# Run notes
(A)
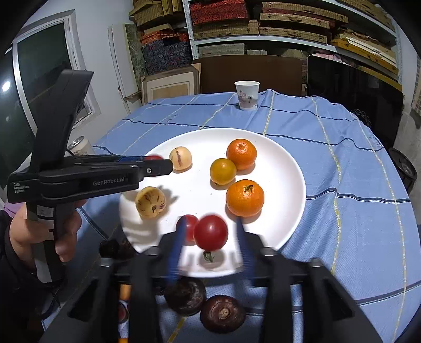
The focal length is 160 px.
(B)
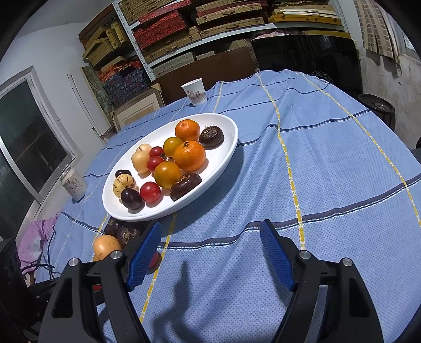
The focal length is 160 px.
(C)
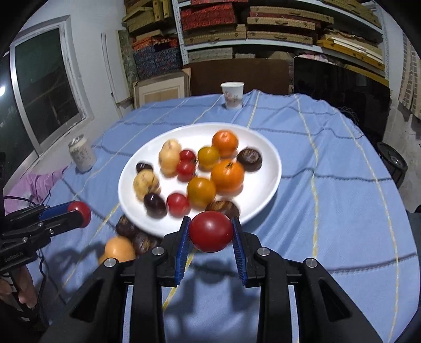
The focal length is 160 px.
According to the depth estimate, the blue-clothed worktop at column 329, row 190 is 208 mm from the camera.
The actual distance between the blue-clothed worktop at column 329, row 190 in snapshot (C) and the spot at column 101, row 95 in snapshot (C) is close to 1694 mm.
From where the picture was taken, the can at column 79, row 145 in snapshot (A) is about 283 mm away.
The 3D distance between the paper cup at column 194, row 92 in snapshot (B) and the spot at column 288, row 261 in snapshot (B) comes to 529 mm.
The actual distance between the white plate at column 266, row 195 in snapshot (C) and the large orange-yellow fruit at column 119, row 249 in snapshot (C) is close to 183 mm.
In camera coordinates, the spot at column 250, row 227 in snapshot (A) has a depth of 184 mm.
